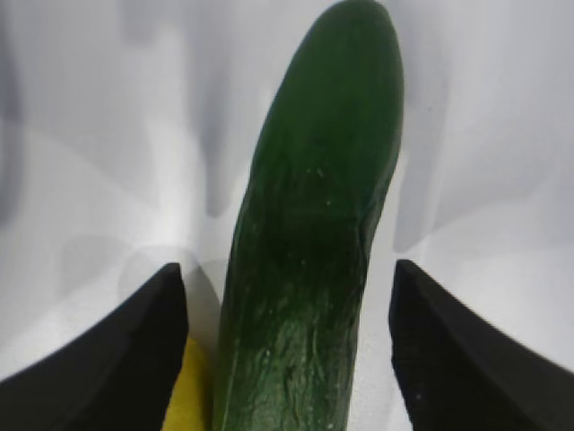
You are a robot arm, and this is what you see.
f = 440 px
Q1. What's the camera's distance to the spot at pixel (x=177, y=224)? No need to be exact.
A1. From the viewpoint of this photo, the spot at pixel (x=177, y=224) is 155 mm away.

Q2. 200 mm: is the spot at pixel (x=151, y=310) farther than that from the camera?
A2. No

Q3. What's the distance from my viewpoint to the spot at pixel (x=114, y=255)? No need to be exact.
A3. Measured from the camera, the spot at pixel (x=114, y=255) is 163 mm away.

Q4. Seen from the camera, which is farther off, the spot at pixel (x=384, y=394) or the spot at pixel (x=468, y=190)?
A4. Between the spot at pixel (x=384, y=394) and the spot at pixel (x=468, y=190), the more distant from the lens is the spot at pixel (x=384, y=394).

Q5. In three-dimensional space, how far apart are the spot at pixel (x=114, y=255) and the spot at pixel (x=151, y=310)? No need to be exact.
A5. The real-world distance between the spot at pixel (x=114, y=255) and the spot at pixel (x=151, y=310) is approximately 80 mm.

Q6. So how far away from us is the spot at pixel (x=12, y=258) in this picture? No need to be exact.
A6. The range from the camera to the spot at pixel (x=12, y=258) is 173 mm.

